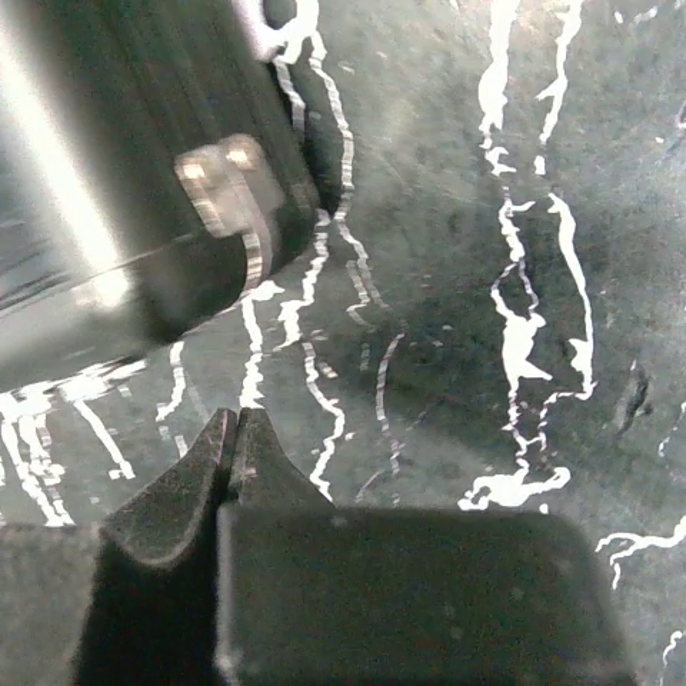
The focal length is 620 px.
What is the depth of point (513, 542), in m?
0.03
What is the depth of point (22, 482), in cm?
27.4
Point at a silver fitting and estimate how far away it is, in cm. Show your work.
Pixel: (227, 186)
Edge pixels: (210, 145), (274, 260)
Apparent size = √((274 - 210)² + (260 - 145)²) = 132 px
Actual size ≈ 2.3 cm
Depth = focal length × actual size / apparent size = 620 × 2.3 / 132 = 10.8 cm
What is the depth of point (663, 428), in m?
0.13
